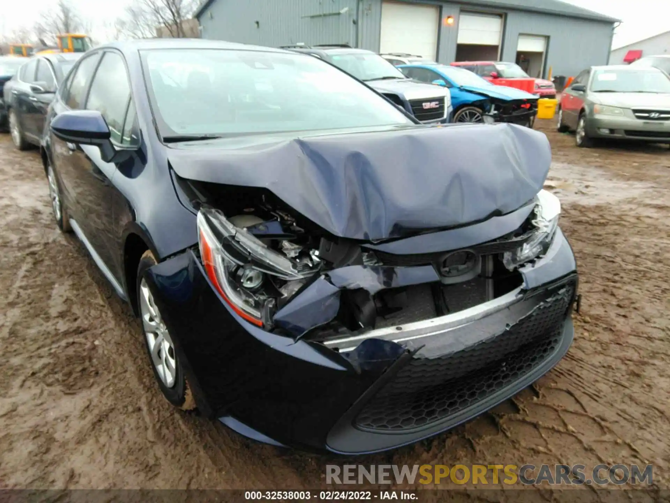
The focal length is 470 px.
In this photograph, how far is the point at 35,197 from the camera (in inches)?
214

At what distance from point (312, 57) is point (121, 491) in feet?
9.45

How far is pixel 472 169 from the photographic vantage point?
1887 millimetres

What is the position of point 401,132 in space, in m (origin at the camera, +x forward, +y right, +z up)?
(2.12, 0.30, 0.54)

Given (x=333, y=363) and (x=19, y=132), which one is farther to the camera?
(x=19, y=132)

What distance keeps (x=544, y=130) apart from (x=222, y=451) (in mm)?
11793

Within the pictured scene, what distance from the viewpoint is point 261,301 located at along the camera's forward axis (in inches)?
62.1

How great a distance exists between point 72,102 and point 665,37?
53936 mm

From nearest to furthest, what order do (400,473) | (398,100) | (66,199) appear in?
(400,473), (66,199), (398,100)

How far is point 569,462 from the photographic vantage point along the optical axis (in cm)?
190

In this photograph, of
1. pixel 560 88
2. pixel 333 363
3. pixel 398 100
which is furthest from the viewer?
pixel 560 88

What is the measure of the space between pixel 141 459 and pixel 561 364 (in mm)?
2073

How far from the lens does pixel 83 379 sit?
2373mm

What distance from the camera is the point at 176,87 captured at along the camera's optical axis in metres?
2.50

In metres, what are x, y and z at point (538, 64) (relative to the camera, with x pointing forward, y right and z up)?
(27.23, 11.75, 10.78)

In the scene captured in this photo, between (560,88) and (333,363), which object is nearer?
(333,363)

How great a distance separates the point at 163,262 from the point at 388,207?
0.88m

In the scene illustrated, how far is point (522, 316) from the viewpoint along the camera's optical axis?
5.81 ft

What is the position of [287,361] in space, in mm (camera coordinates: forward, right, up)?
(1485, -149, -345)

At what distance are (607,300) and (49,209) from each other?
525 cm

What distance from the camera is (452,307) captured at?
180cm

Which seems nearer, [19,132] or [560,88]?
[19,132]

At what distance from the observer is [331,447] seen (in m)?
1.55
